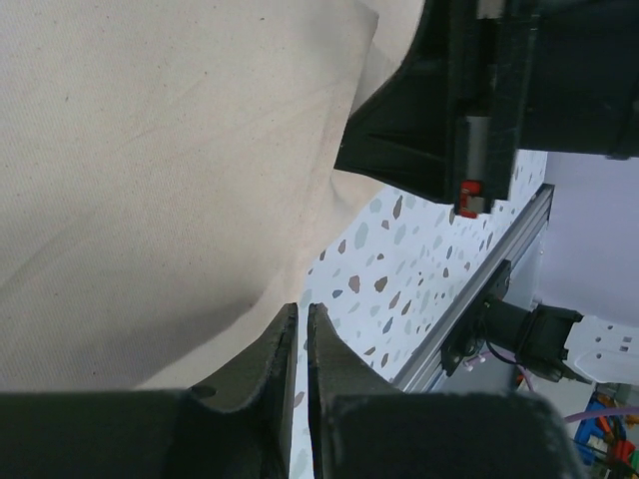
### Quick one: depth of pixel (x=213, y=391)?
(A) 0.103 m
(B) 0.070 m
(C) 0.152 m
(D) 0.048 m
(B) 0.070 m

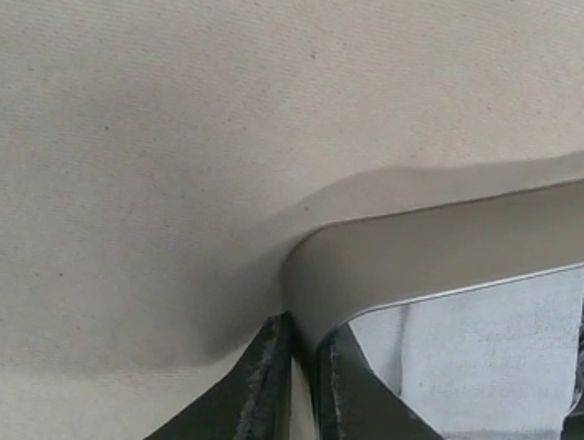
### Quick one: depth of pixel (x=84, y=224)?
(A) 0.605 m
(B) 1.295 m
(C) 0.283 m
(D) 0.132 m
(D) 0.132 m

